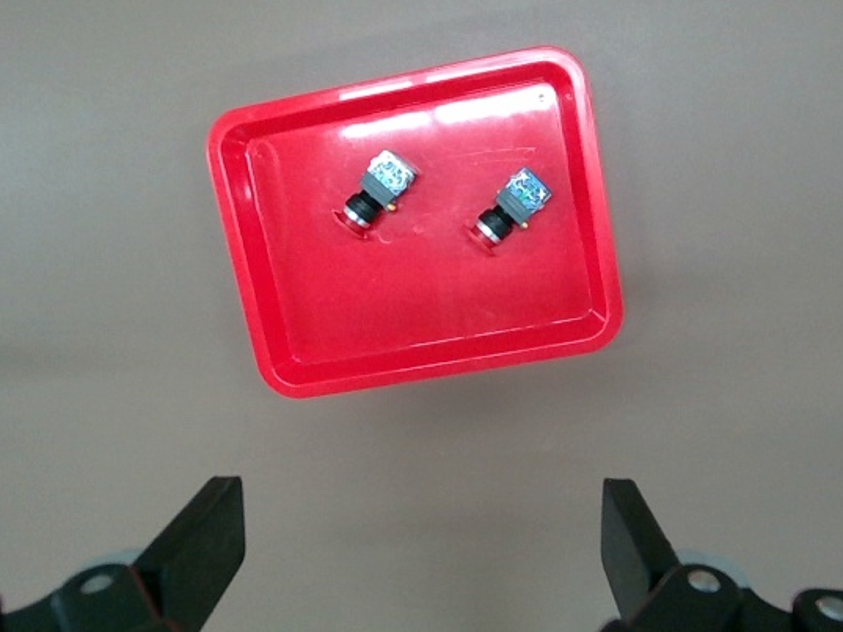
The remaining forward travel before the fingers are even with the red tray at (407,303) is 40 cm.
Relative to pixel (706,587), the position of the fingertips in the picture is higher.
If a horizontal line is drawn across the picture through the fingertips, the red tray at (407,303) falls above it.
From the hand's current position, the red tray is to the left.
